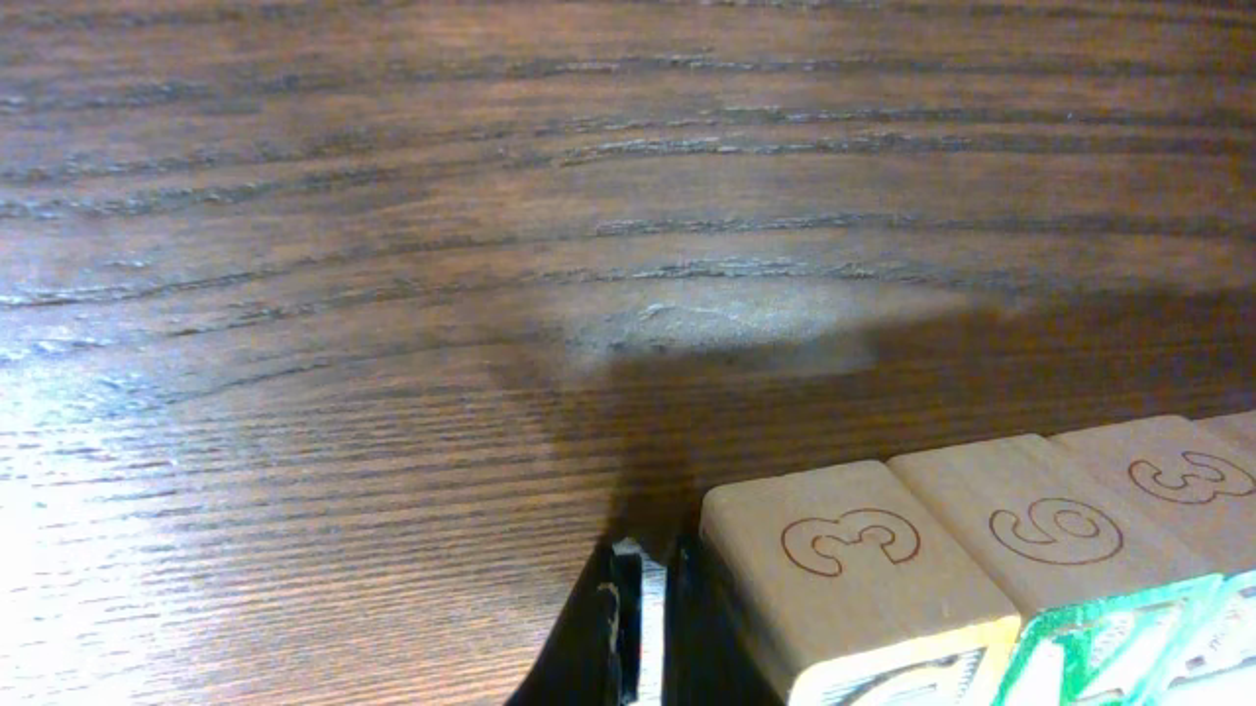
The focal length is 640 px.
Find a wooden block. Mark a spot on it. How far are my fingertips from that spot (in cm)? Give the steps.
Where the fingertips would meet: pixel (622, 579), depth ≈ 9.5 cm
Wooden block: pixel (878, 620), depth ≈ 7.4 cm
Forward = object depth - fingertip depth = 7.4 - 9.5 = -2.1 cm
Right of the fingertips ≈ 3.0 cm
Down from the fingertips ≈ -0.2 cm
Straight-line distance = √(forward² + right² + down²) = √((-2.1)² + 3.0² + (-0.2)²) = 3.7 cm
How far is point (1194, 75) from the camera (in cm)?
8.0
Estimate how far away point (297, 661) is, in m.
0.09
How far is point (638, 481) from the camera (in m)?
0.09
